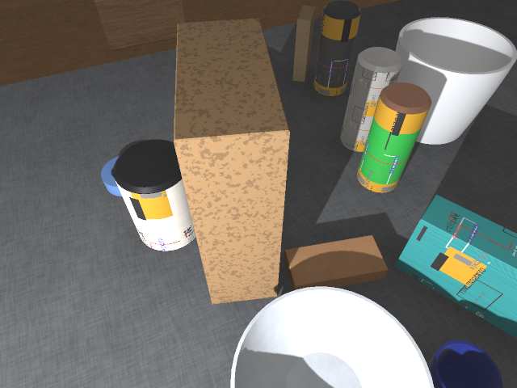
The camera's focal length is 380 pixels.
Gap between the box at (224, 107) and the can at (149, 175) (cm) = 0.8
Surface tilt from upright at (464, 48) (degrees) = 6
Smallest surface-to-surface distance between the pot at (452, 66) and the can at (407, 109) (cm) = 6.1
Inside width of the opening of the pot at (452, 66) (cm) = 13.5
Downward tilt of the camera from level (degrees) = 50
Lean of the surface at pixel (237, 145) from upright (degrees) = 0
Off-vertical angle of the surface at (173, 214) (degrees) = 0
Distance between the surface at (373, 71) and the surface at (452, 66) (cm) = 21.3
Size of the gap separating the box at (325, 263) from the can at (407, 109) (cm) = 7.9
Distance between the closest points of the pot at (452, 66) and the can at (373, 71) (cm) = 2.3
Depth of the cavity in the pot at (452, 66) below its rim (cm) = 11.6
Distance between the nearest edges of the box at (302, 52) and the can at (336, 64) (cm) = 1.8
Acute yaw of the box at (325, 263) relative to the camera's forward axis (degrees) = 79
